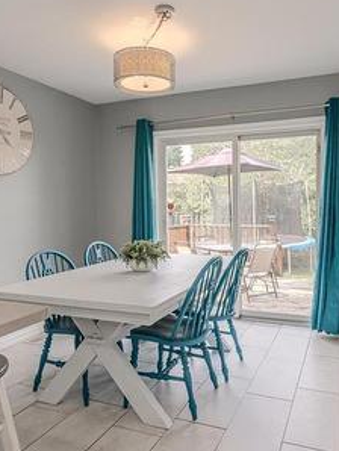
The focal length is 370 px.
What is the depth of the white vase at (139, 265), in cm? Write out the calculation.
Opposite edges: (126, 265), (155, 267)
Actual size: about 19.6 cm
Size in the image = sqrt((155 - 126)^2 + (267 - 265)^2) = 29 px
Distance from the camera = focal length * actual size / size in the image = 370 * 19.6 / 29 = 250.1 cm
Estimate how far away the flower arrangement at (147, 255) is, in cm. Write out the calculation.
Opposite edges: (120, 255), (168, 255)
Actual size: about 32.7 cm
Size in the image = 168 - 120 = 48 px
Distance from the camera = focal length * actual size / size in the image = 370 * 32.7 / 48 = 252.1 cm
